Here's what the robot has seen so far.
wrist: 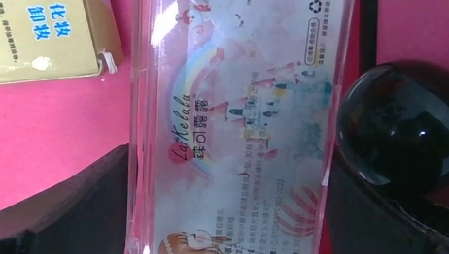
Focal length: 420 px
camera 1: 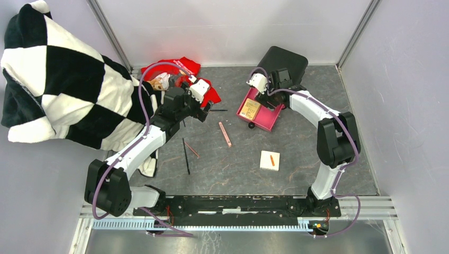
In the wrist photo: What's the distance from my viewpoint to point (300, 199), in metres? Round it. Approximately 0.12 metres
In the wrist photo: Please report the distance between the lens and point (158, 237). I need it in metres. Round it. Approximately 0.13 metres
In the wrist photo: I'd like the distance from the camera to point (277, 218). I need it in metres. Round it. Approximately 0.12 metres
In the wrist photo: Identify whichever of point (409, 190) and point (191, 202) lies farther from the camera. Point (191, 202)
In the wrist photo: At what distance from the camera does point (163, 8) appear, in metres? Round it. Approximately 0.10 metres
